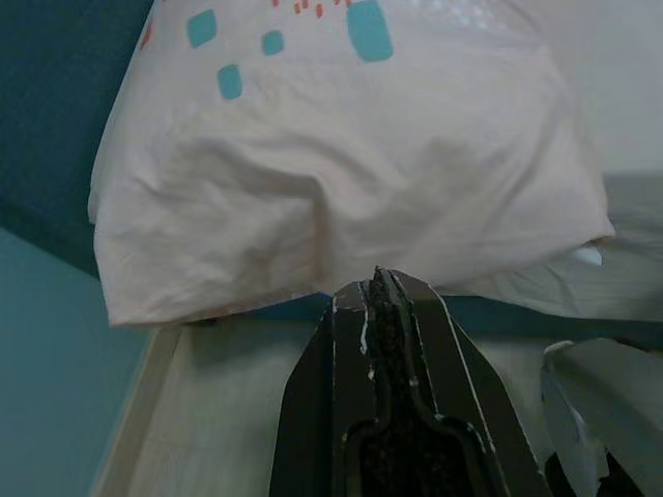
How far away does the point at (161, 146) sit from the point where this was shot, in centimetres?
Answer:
That's 26 centimetres.
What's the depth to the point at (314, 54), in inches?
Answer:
It's 9 inches away.
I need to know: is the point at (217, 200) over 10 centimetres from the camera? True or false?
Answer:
true
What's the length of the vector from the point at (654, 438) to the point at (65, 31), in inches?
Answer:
21 inches or so.
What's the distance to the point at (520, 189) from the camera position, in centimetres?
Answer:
It's about 21 centimetres away.
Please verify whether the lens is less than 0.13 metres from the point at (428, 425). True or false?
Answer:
true
